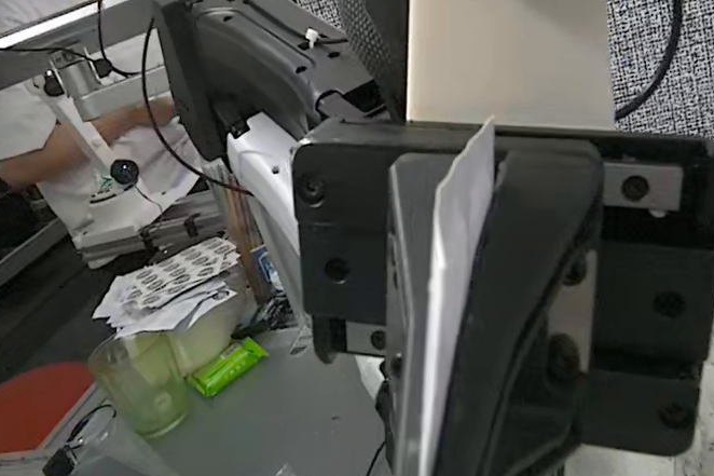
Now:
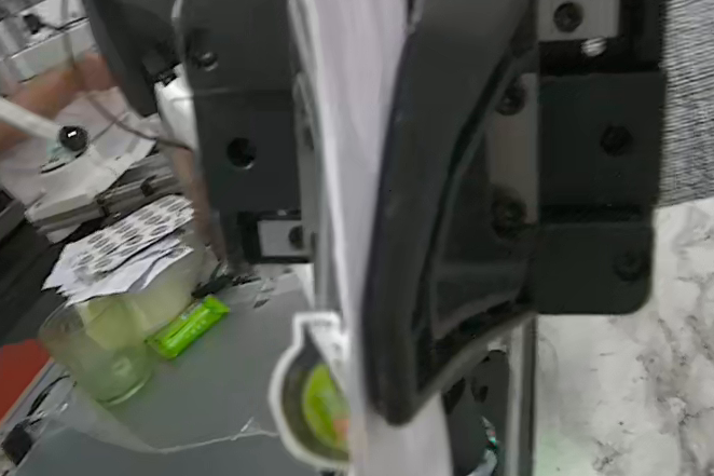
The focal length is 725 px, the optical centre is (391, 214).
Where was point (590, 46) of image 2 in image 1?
[654, 213]
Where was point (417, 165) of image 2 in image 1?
moved
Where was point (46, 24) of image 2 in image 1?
[118, 69]
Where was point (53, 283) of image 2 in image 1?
[102, 314]
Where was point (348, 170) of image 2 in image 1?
moved
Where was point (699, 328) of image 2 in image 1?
out of view
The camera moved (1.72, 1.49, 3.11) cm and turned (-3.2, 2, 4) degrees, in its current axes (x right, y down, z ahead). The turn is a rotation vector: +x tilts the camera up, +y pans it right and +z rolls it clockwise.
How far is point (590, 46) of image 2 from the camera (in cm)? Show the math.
Match in image 1: (654, 213)
Lens distortion: small, but non-square pixels can throw off triangulation
Depth ~ 14.0 cm
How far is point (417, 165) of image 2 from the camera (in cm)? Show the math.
Match in image 1: it moved, so can't triangulate
Depth ~ 9.8 cm
